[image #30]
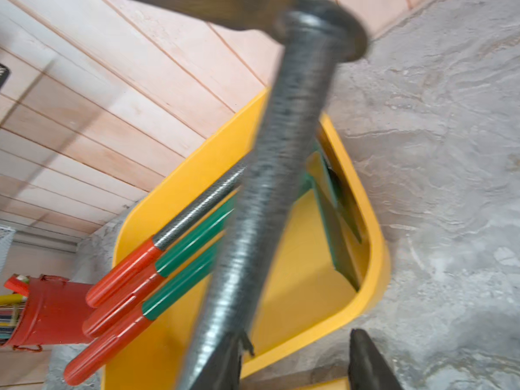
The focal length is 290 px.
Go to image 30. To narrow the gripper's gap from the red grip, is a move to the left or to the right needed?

Left

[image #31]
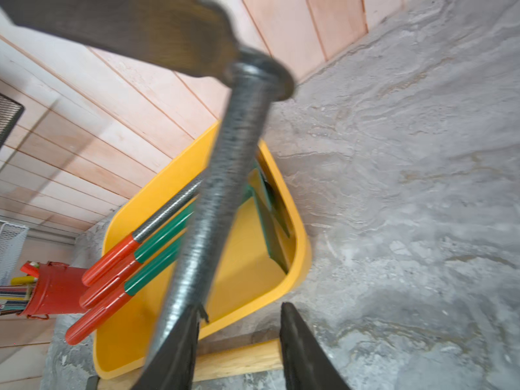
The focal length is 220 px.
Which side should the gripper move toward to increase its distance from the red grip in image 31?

Right

